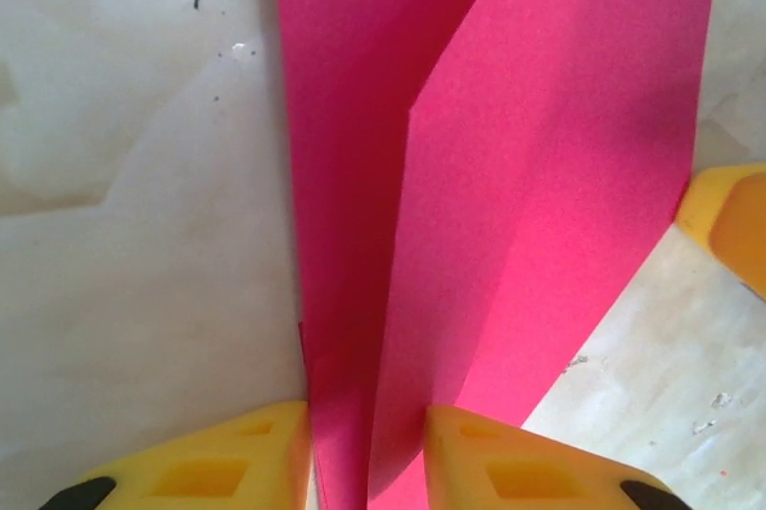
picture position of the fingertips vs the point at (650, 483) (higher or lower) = higher
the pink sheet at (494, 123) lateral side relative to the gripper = right
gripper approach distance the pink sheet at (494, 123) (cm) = 2.1
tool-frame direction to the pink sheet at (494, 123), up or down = up
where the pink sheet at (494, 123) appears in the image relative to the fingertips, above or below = above
